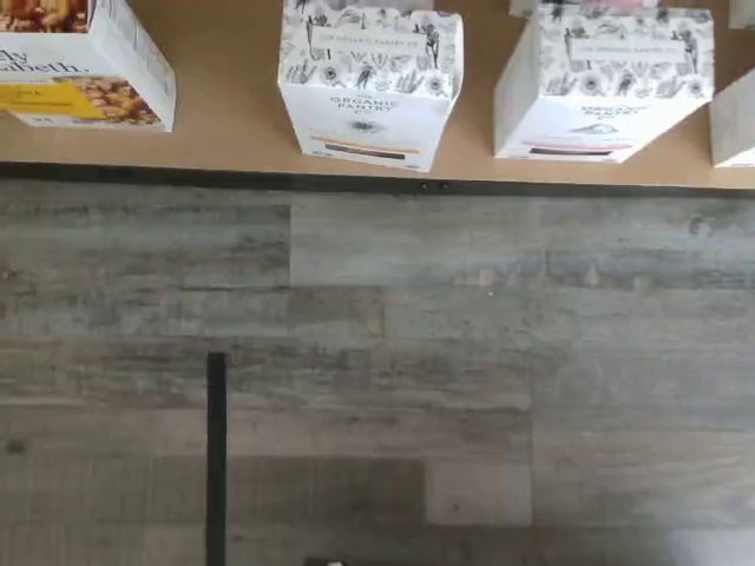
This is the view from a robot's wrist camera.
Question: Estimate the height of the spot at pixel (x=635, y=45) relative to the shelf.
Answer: 0.184 m

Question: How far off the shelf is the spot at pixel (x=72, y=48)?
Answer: 0.179 m

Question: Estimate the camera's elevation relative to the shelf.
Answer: 0.654 m

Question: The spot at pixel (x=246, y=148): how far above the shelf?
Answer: 0.000 m

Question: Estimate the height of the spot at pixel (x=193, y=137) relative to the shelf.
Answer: 0.000 m

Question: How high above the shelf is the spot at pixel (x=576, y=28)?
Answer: 0.183 m

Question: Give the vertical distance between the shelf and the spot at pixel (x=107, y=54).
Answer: 0.167 m

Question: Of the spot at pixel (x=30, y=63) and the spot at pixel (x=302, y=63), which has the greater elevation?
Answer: the spot at pixel (x=302, y=63)

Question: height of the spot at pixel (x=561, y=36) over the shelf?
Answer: 0.182 m

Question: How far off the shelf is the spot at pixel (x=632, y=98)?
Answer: 0.179 m

